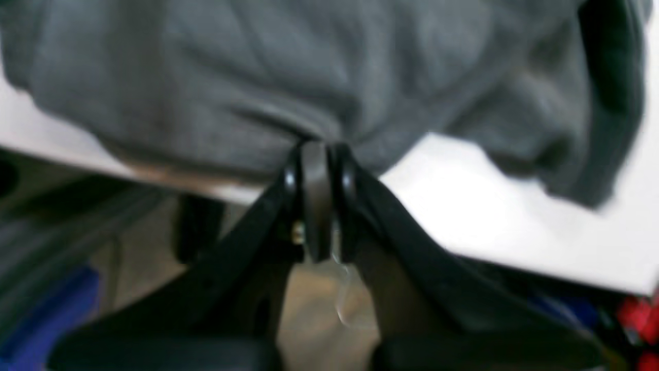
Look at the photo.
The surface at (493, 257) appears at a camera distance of 144mm.
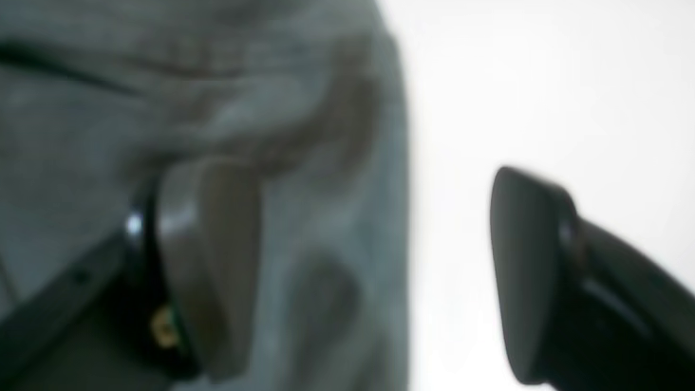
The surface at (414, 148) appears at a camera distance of 156mm.
